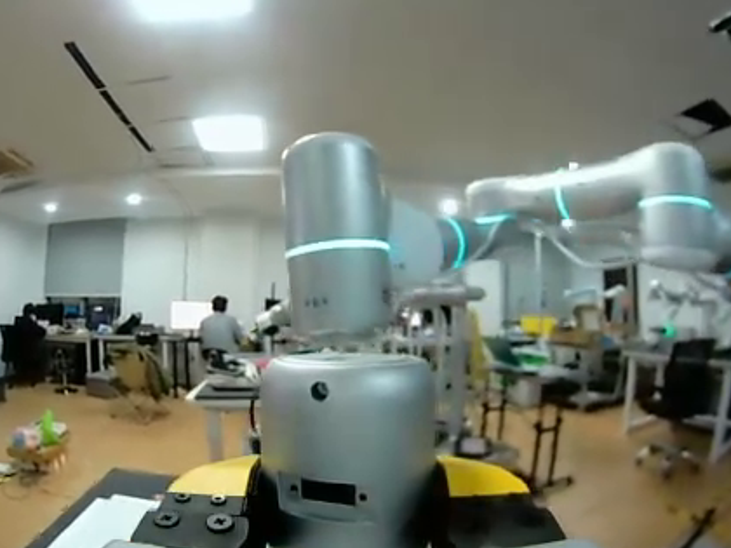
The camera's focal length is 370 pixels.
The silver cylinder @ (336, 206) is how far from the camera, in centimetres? It's roughly 32.1 centimetres from the lens.
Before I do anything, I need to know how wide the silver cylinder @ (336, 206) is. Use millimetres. Somewhere near 94 millimetres.
